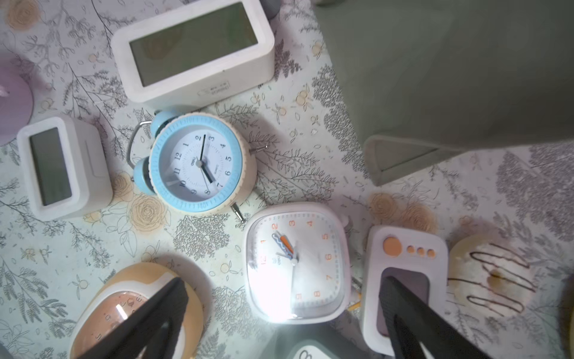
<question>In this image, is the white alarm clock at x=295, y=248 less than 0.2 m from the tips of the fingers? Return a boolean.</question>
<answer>True</answer>
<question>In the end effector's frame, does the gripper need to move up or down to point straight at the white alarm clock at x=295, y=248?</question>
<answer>Down</answer>
